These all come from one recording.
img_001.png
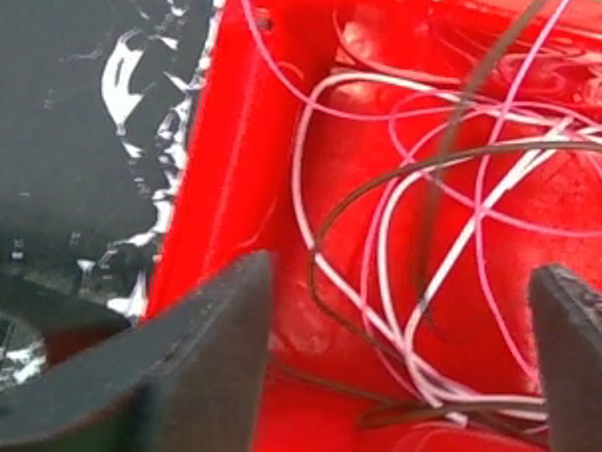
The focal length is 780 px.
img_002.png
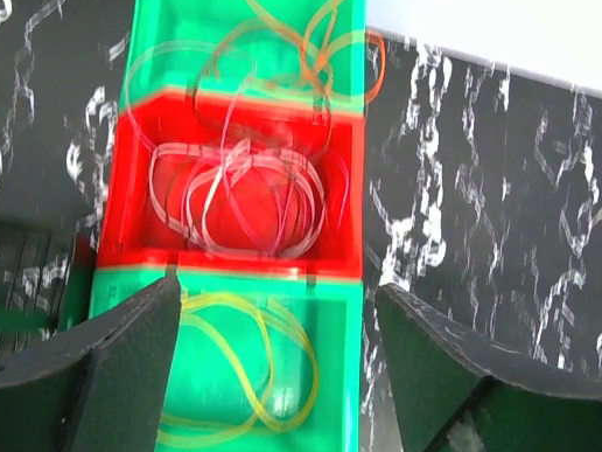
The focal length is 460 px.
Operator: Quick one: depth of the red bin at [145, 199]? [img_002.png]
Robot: Around 34.8 centimetres.
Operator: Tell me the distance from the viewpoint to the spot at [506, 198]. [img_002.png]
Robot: The depth is 43.5 centimetres.
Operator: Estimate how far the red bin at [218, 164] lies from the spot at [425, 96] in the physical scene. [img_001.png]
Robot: My estimate is 6.9 centimetres.
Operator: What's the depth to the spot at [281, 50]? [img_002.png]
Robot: Somewhere near 41.6 centimetres.
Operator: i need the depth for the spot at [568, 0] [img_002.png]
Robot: 37.9 centimetres.
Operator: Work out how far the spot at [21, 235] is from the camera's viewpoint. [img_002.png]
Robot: It's about 33.7 centimetres away.
